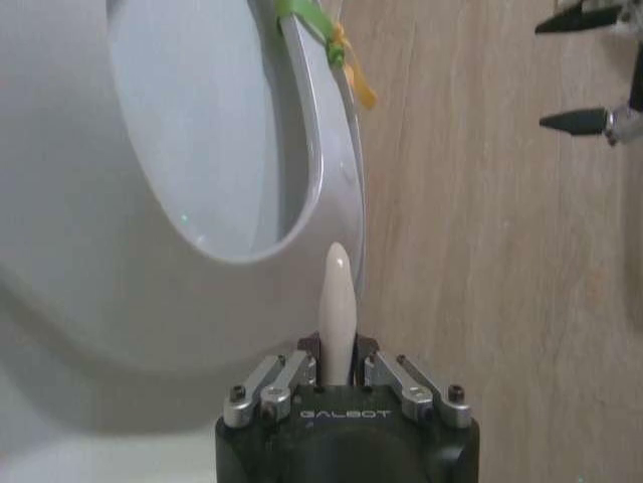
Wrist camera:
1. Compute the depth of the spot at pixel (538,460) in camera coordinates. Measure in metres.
0.491m
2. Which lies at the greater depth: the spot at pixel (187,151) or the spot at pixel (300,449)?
the spot at pixel (187,151)
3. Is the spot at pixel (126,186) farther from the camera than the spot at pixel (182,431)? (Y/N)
N
